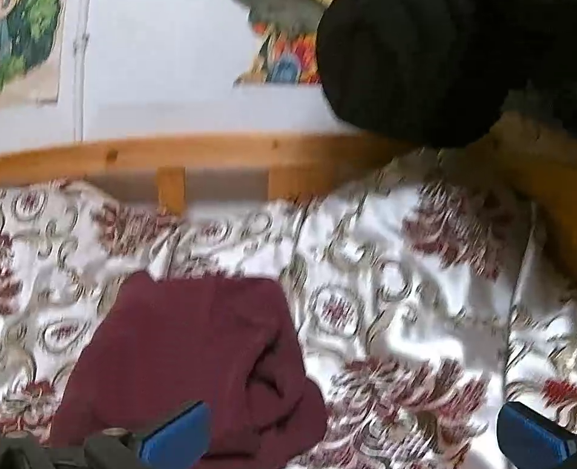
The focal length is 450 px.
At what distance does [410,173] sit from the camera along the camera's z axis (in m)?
0.635

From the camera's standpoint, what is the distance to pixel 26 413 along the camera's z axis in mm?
357

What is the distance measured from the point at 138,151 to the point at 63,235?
190mm

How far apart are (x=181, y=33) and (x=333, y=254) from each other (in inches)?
20.09

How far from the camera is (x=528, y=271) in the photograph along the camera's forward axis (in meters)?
0.453

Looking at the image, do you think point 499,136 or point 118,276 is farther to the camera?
point 499,136

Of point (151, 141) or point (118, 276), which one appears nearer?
point (118, 276)

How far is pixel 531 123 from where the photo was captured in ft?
1.620

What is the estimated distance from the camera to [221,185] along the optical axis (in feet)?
2.564

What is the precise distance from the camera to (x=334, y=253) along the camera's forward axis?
580 mm

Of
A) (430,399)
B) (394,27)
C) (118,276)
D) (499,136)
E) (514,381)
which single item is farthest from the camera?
(499,136)

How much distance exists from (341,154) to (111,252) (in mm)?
412

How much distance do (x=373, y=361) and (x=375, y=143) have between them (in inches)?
17.44

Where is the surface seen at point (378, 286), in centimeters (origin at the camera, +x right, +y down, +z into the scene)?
(10.3, 5.9, 50.1)

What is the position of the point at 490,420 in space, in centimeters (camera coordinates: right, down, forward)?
(14.4, 13.3, 27.9)

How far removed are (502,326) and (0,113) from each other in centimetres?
95.3

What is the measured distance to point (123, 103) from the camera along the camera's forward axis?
78.2cm

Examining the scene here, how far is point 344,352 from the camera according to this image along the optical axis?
441 mm

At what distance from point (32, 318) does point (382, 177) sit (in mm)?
530

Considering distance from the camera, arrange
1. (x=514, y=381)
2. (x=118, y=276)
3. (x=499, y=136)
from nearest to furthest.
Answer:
(x=514, y=381) < (x=118, y=276) < (x=499, y=136)

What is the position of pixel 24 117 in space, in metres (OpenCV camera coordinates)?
(-0.534, -0.247, 0.767)

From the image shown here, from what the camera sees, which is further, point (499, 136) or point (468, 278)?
point (499, 136)

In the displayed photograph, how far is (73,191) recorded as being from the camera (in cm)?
72.6
